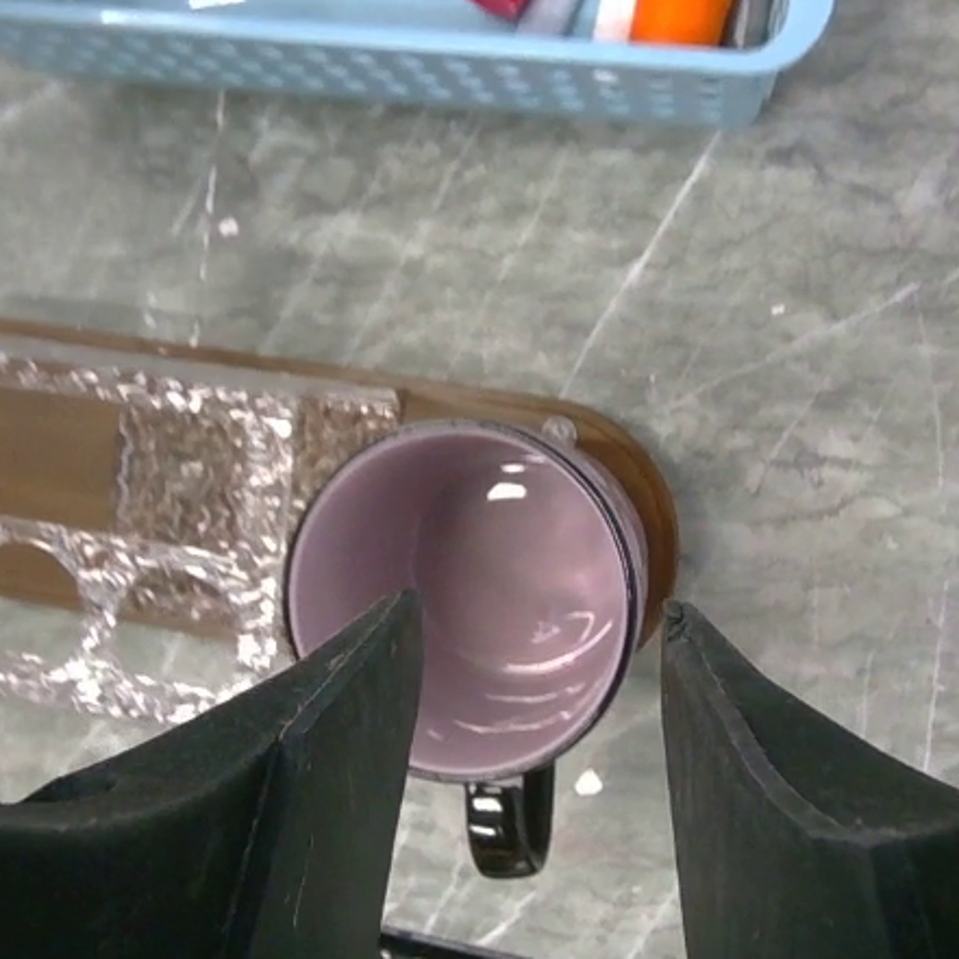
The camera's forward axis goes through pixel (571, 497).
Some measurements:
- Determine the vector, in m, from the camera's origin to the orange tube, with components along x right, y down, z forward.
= [0.033, -0.146, 0.291]
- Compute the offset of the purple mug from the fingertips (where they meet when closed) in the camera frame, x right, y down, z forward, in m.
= [-0.028, -0.013, 0.159]
